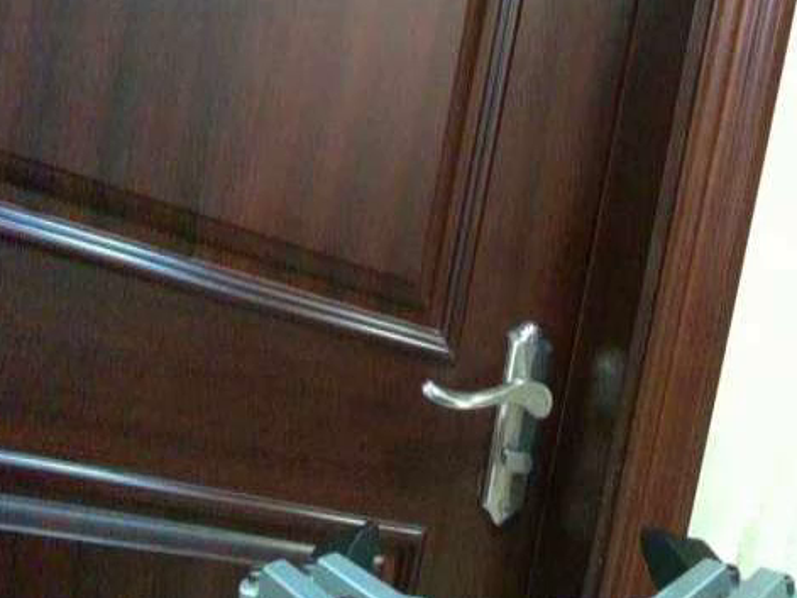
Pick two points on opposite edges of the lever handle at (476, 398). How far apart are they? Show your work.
Actual span ≈ 11.5 cm
Opposite edges: (428, 398), (552, 398)
Span in pixels = 552 − 428 = 124 px
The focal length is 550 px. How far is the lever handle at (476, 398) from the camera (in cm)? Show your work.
Depth = focal length × actual span / span in pixels = 550 × 11.5 / 124 = 51.0 cm
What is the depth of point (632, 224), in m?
0.495
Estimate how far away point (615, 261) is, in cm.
51.3
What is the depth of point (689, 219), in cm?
45.3
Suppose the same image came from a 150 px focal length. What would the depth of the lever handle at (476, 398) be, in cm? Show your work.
Depth = focal length × actual span / span in pixels = 150 × 11.5 / 124 = 13.9 cm
